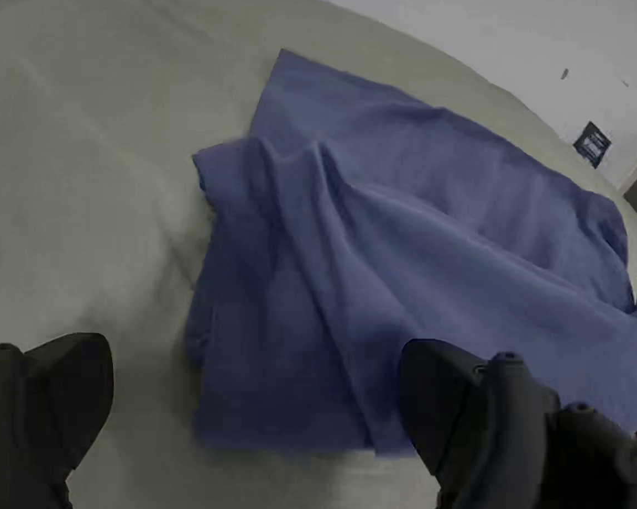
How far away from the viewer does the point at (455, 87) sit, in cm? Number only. 49.4
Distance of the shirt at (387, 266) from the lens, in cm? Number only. 13.6
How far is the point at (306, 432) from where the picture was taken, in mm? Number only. 108
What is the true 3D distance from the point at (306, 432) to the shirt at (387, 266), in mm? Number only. 75
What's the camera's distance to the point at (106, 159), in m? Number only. 0.133
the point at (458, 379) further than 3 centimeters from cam Yep.
